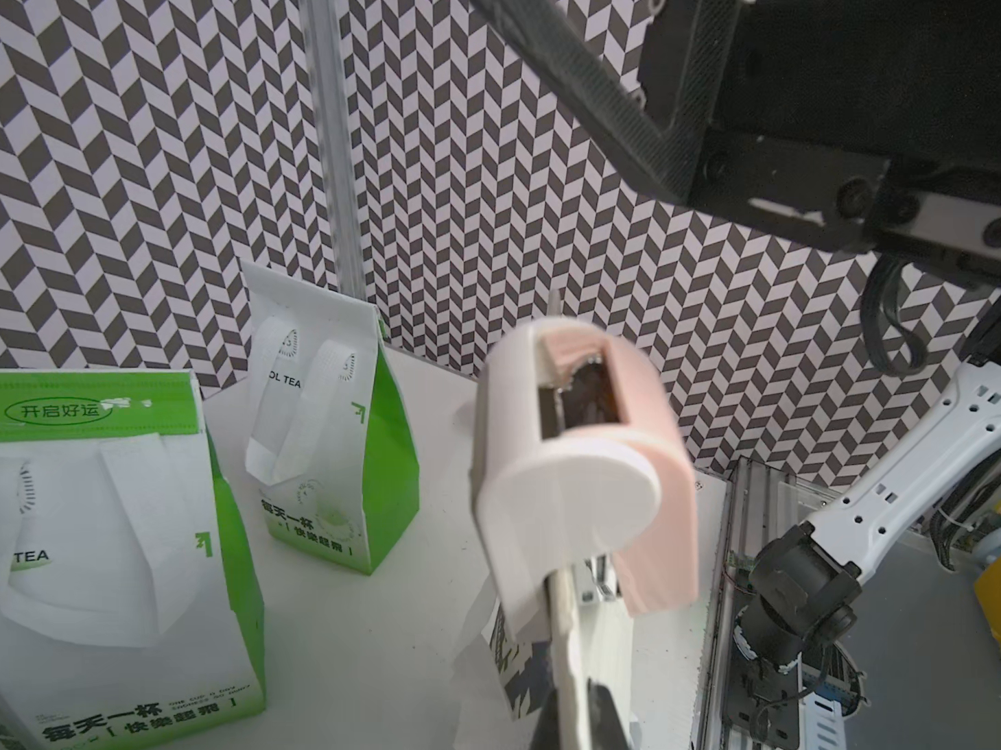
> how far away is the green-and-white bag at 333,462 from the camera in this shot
Approximately 15.6 in.
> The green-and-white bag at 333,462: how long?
I'd put the green-and-white bag at 333,462 at 9.8 in.
